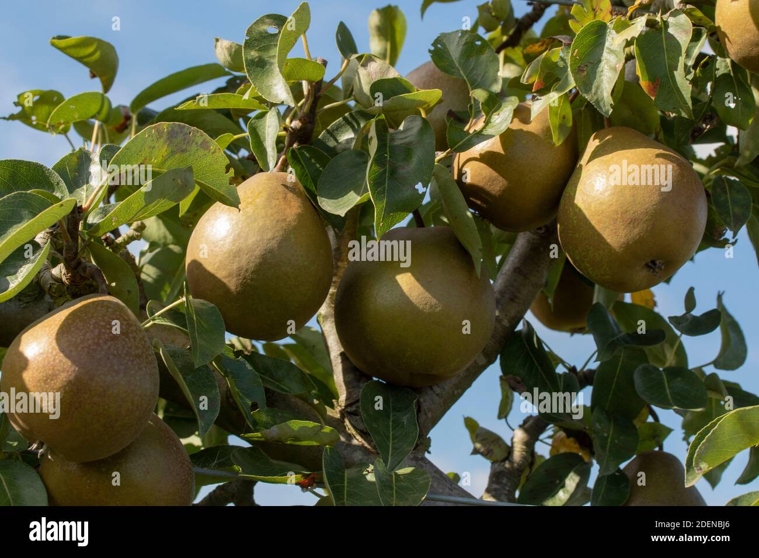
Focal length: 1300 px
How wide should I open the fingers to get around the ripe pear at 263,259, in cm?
7.2 centimetres
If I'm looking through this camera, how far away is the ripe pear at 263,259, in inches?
25.0 inches
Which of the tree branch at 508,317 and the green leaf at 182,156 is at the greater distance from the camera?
the tree branch
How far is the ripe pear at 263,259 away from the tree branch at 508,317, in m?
0.219 metres
